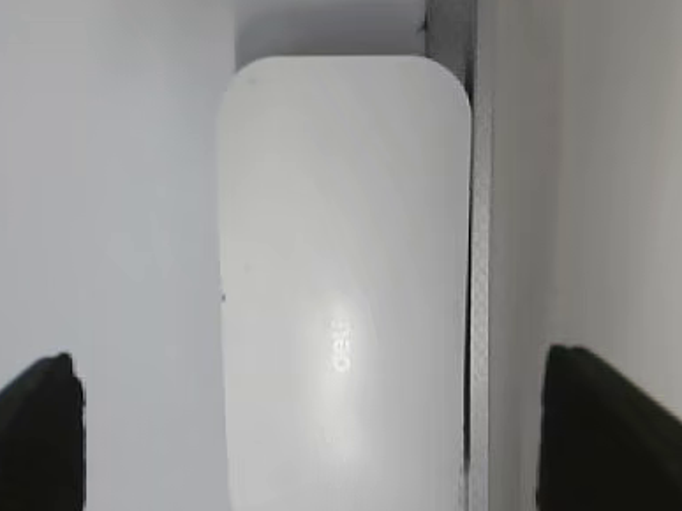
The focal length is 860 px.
Guess how far the spot at pixel [129, 402] is from the lens. (Unit: centimetres)

around 27.1 centimetres

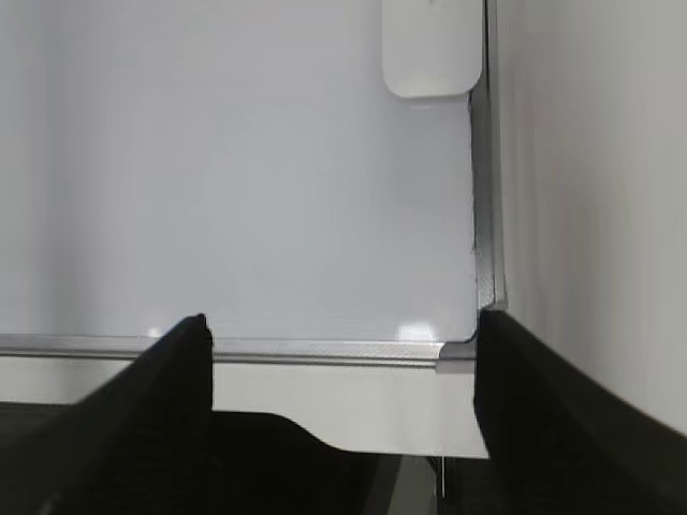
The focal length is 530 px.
Guess how far the spot at pixel [321, 137] is from the lens. (Unit: centimetres)

around 38.8 centimetres

